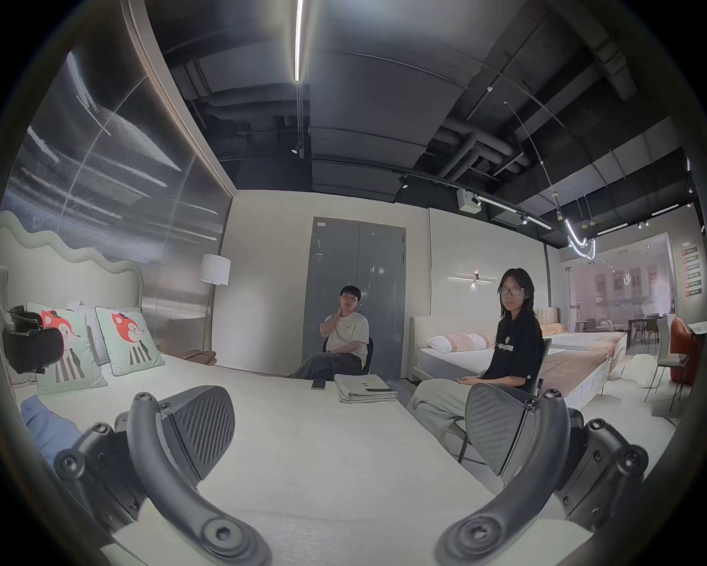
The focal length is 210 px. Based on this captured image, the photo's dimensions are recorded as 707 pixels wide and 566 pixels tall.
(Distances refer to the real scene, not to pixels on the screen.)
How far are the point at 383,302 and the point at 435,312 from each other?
2.844 ft

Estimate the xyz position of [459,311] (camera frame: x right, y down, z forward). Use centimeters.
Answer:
(175.2, 44.4, 315.5)

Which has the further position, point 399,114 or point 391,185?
point 391,185

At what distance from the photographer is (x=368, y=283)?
3023 millimetres

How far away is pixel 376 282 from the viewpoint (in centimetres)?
304.5

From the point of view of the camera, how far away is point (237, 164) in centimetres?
297.9

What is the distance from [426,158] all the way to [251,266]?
3526 millimetres

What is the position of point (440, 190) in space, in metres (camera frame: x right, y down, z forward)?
(1.640, -1.754, 3.461)

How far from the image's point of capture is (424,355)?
2537 millimetres

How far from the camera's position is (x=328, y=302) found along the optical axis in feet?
9.498

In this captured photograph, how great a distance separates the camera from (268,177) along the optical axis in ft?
9.886

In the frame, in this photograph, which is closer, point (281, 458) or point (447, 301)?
point (281, 458)

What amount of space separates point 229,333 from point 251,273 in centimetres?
92.8

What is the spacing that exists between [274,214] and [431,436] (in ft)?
10.524

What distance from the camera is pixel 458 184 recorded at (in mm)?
2508

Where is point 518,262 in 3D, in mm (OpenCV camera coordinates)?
(3465, -448, 3506)

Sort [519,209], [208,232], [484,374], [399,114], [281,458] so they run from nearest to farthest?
[281,458] < [484,374] < [399,114] < [208,232] < [519,209]

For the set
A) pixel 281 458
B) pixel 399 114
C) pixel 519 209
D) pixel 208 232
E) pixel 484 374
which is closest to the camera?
pixel 281 458

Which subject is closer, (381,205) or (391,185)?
(391,185)

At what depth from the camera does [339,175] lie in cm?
268.2

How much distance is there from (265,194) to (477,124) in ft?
12.334

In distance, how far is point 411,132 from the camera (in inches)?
69.47

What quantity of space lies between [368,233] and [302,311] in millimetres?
1509
